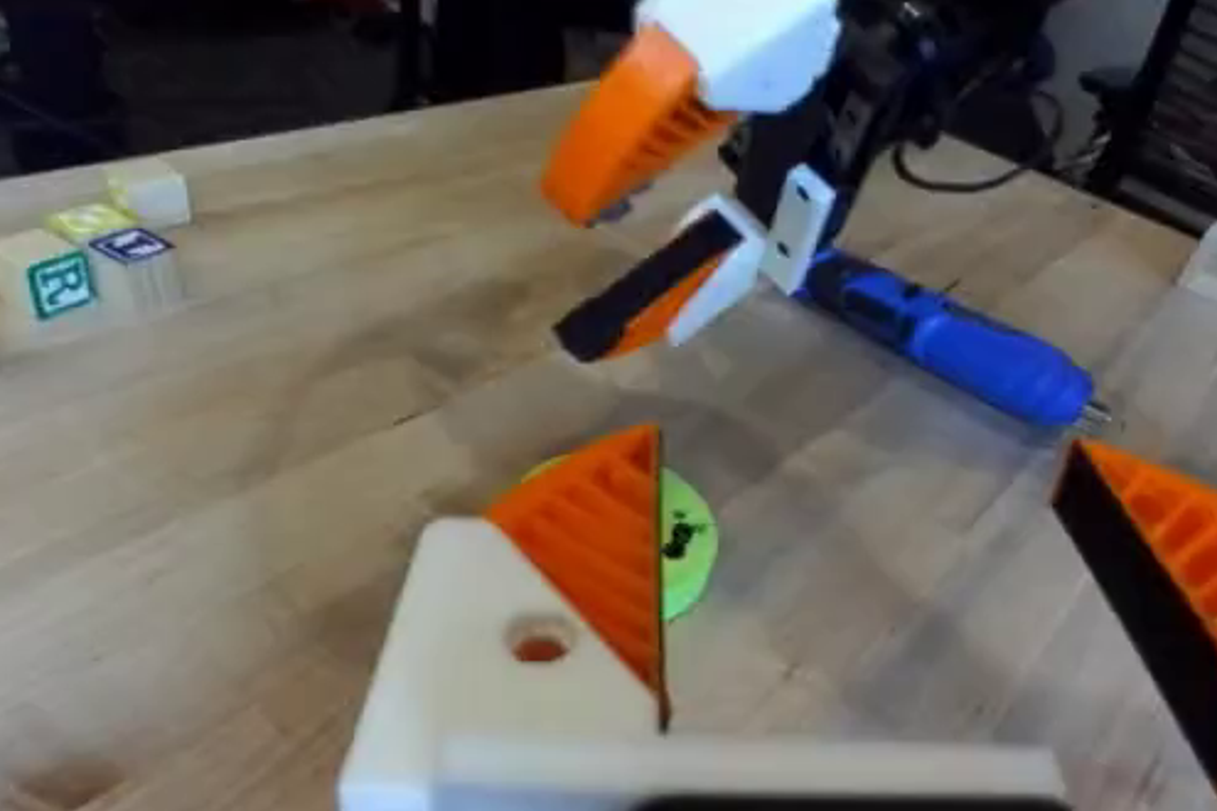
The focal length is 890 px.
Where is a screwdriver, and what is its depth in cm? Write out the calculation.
Location: (989, 357)
Opposite edges: (942, 378), (975, 312)
Apparent size = √((975 - 942)² + (378 - 312)²) = 74 px
Physical size ≈ 4.3 cm
Distance = focal length · physical size / apparent size = 890 · 4.3 / 74 = 51.7 cm
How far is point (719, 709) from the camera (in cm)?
33.4
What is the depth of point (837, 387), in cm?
52.5
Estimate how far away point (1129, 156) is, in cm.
166.6
